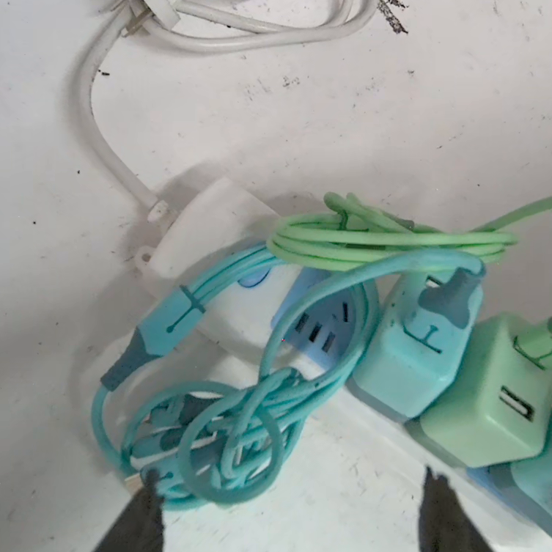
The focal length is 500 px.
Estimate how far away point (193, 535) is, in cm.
18.0
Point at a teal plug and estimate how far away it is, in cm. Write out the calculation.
Location: (405, 372)
Opposite edges: (382, 319), (461, 356)
Size in pixels = √((461 - 382)² + (356 - 319)²) = 87 px
Physical size ≈ 2.7 cm
Distance = focal length × physical size / size in pixels = 500 × 2.7 / 87 = 15.5 cm
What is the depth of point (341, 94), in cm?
29.0
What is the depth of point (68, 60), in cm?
24.8
